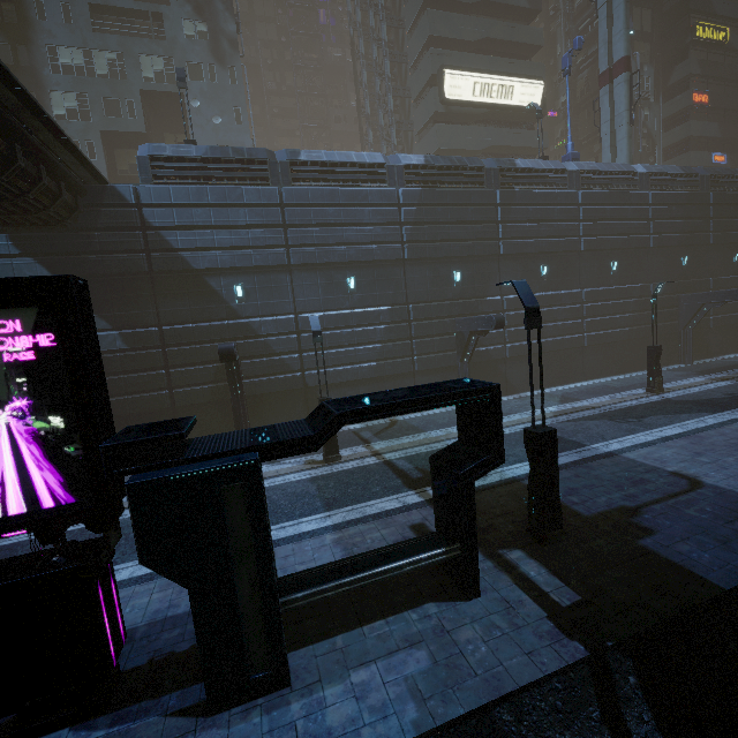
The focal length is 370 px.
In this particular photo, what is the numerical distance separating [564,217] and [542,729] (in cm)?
2441

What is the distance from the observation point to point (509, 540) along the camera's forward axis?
819 cm

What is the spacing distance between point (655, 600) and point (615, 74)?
35.5 m

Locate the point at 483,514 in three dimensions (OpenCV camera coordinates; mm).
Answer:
(2900, 3688, 9328)

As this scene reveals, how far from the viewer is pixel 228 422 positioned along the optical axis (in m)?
17.6

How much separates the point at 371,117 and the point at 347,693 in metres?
52.9

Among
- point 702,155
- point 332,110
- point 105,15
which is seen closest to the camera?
point 105,15

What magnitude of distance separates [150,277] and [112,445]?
14.0 m

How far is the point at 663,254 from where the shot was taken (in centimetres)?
2550

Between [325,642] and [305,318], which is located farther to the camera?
[305,318]

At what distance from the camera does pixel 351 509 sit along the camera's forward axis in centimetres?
1034

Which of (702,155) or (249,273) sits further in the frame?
(702,155)

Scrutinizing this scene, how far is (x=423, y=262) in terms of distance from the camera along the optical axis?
65.8ft

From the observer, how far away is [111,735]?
4.90 meters

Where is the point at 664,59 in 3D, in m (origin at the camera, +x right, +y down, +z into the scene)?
(31.91, -33.41, 39.81)

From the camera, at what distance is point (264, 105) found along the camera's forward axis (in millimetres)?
53594

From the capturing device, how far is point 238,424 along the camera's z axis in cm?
1723

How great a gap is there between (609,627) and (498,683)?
82.2 inches

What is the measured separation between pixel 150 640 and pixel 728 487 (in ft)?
44.1

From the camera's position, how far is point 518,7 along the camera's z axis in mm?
33438

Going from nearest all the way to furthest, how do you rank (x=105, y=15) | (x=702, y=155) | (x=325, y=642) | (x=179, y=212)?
(x=325, y=642) → (x=179, y=212) → (x=105, y=15) → (x=702, y=155)

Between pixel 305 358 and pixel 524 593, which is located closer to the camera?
pixel 524 593

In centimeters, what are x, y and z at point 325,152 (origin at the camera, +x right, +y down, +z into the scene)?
(-219, -1097, 1872)
